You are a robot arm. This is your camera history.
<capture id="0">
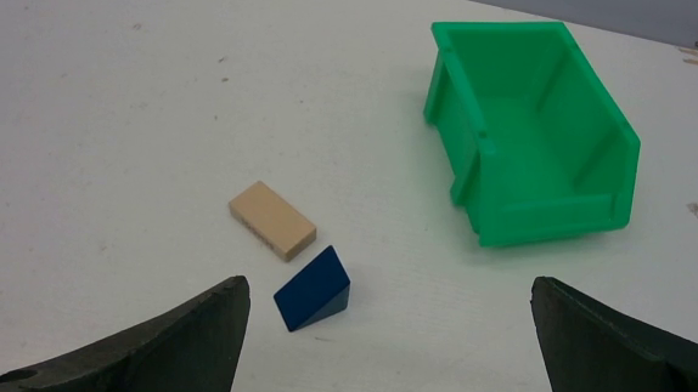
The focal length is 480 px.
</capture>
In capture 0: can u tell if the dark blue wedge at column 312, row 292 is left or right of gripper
left

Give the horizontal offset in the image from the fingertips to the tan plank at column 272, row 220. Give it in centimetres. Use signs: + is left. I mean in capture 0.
8.5

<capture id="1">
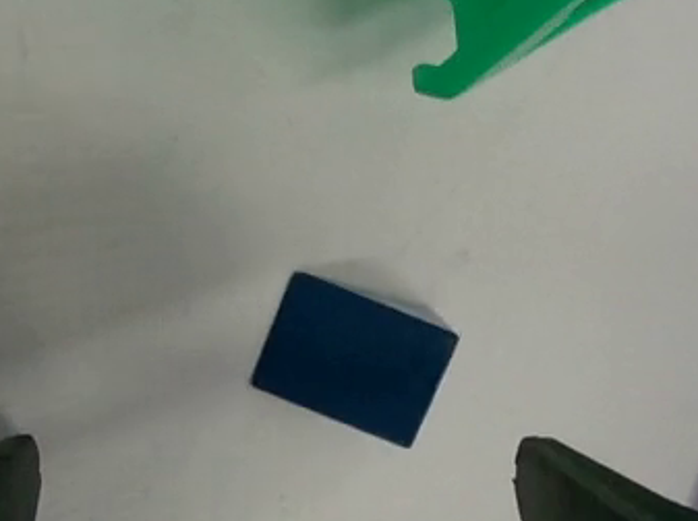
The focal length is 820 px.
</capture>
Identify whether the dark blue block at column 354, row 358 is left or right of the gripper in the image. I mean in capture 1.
right

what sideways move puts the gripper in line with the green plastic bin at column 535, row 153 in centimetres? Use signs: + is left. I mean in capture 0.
-12.2

